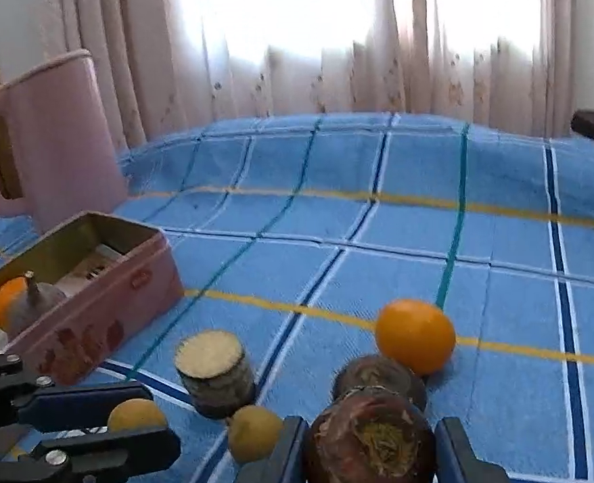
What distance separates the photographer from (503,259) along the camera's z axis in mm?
258

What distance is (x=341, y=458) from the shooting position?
0.09 meters

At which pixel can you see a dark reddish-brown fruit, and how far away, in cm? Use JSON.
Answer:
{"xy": [371, 468], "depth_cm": 9.0}

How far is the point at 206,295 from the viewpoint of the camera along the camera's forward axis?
0.906ft

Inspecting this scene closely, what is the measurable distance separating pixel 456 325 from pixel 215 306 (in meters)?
0.15

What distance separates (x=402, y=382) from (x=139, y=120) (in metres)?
1.09

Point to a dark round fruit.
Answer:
(364,380)

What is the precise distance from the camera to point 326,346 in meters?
0.21

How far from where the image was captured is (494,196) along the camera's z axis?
1.041ft

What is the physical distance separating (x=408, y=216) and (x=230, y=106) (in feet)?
3.10

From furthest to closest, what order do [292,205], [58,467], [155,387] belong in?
[292,205]
[155,387]
[58,467]

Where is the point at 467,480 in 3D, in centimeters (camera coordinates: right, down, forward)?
(3.6, 5.2, 7.4)

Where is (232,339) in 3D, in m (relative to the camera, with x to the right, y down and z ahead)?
(-0.031, 0.045, 0.189)

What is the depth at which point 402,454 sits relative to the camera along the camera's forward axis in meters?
0.09

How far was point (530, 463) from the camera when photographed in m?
0.13

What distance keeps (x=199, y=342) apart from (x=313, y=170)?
25.3 cm

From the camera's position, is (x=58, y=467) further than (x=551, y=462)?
No

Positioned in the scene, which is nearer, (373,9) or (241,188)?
(241,188)

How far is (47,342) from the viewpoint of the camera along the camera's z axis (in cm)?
20.4
